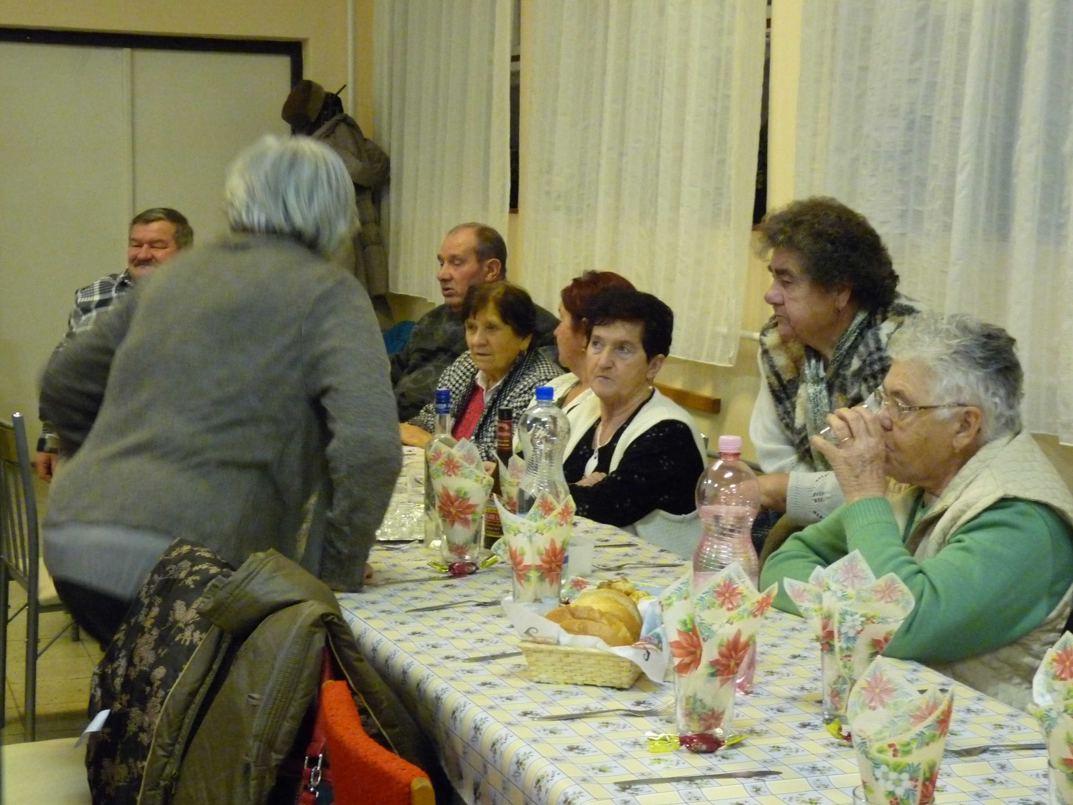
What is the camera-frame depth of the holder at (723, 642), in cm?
229.6
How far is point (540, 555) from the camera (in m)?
2.935
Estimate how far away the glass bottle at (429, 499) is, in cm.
348.7
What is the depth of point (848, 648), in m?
2.311
